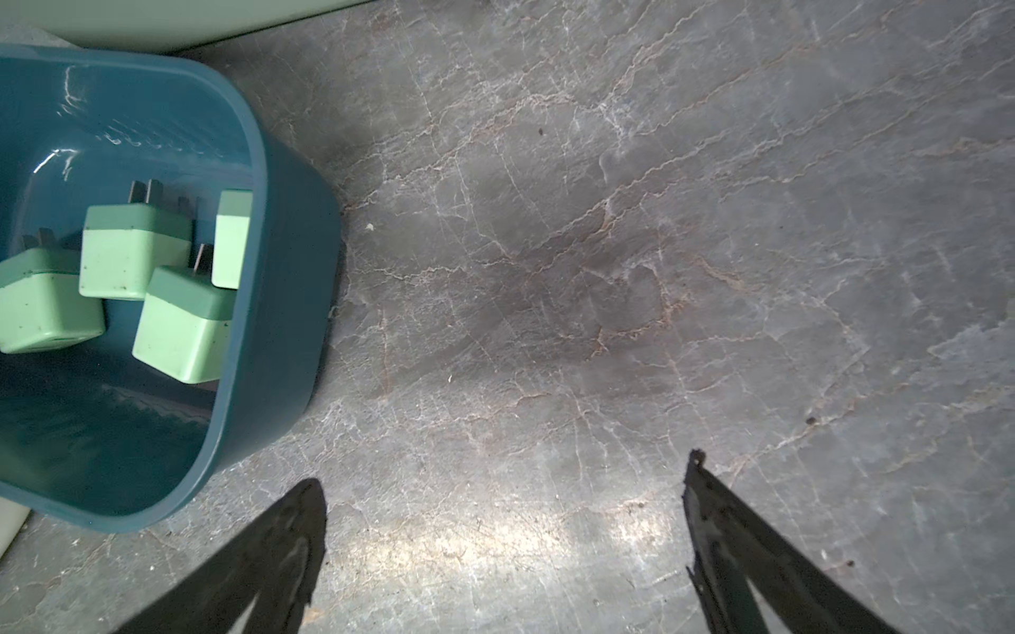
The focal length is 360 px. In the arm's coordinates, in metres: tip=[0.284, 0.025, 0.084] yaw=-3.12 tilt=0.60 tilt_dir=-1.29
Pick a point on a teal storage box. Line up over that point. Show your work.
Teal storage box: at (118, 439)
Spot straight below the gripper: (529, 444)
Offset right in the picture ~ -0.206 m
Offset up in the picture ~ -0.002 m
Picture right, in the arm's axes = (cos(yaw), sin(yaw)) = (cos(-3.12), sin(-3.12)) = (-1.000, -0.022)
Picture up, in the arm's axes = (-sin(yaw), cos(yaw)) = (0.022, -1.000)
Move = offset right * picture right + offset up * picture up = -0.206 * (-1.000, -0.022) + (-0.002) * (0.022, -1.000) = (0.206, 0.007) m
Goal = tip + move = (0.284, 0.025) + (0.206, 0.007) = (0.490, 0.032) m
Distance to move = sqrt(0.206**2 + 0.007**2) = 0.206 m
Lined up before moving (within 0.02 m)? 0.206 >= 0.02, so no
